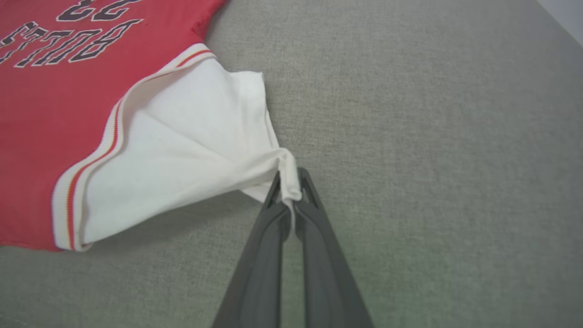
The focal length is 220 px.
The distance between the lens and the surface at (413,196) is 130 mm.
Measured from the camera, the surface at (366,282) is 112 mm away.
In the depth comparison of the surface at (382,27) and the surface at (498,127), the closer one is the surface at (498,127).
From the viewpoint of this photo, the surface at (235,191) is 141 mm away.
